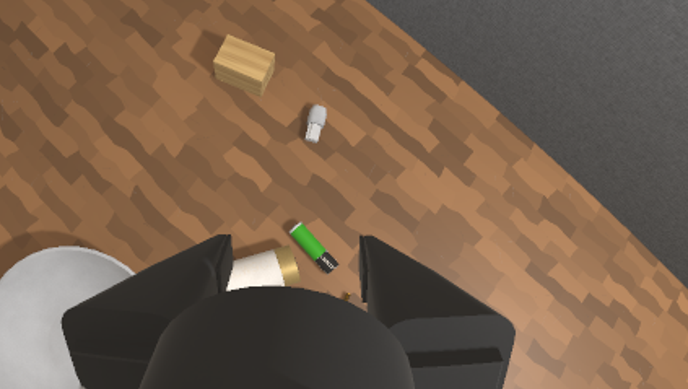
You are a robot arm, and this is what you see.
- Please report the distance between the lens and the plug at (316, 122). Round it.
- about 49 cm
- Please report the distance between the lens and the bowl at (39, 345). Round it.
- about 42 cm
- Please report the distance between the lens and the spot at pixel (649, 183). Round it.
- about 81 cm
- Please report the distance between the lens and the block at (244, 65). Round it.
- about 46 cm
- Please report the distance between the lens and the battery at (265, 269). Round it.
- about 44 cm
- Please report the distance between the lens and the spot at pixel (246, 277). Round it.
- about 43 cm
